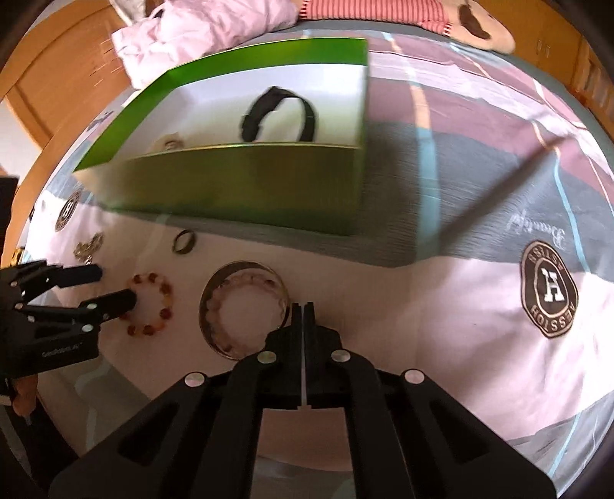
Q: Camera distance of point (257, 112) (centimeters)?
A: 13.1 centimeters.
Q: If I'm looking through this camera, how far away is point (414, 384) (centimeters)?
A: 6.0 centimeters.
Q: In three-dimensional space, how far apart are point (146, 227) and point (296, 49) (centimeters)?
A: 24.4 centimeters.
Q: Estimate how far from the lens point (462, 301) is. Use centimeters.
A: 11.9 centimeters.
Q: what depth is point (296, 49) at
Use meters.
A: 0.192 meters.
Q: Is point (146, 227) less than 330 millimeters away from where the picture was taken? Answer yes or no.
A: Yes.
